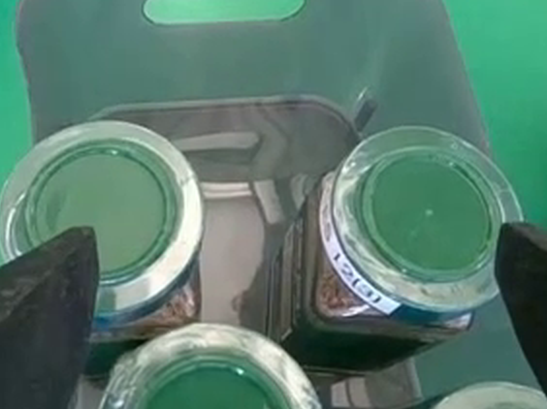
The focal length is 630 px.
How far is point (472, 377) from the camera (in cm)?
23.8
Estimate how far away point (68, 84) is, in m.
0.228
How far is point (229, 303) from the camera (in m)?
0.240
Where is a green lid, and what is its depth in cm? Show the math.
Location: (105, 179)
Edges: (25, 157), (190, 270)
Span in the image = √((190 - 25)² + (270 - 157)²) = 200 px
Real span ≈ 4.5 cm
Depth = focal length · real span / span in the image = 630 · 4.5 / 200 = 14.2 cm
